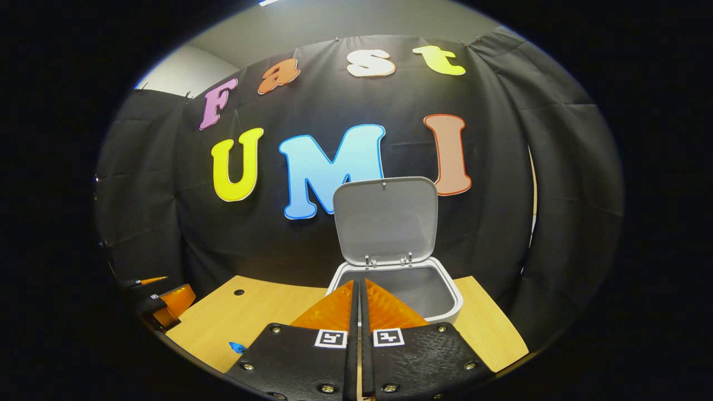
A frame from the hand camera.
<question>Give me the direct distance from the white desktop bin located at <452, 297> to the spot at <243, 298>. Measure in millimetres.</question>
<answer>746 millimeters</answer>
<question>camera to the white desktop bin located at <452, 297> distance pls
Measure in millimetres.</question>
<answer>197 millimeters</answer>
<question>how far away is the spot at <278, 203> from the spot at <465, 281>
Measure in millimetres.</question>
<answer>771 millimeters</answer>
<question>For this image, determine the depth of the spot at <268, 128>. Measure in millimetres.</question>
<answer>536 millimeters</answer>
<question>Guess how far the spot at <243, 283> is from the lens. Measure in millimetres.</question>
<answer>638 millimeters</answer>
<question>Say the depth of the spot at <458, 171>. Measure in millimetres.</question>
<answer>494 millimeters</answer>
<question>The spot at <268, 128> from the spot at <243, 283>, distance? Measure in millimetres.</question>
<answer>771 millimeters</answer>
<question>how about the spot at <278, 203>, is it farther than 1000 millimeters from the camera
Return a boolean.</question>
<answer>false</answer>
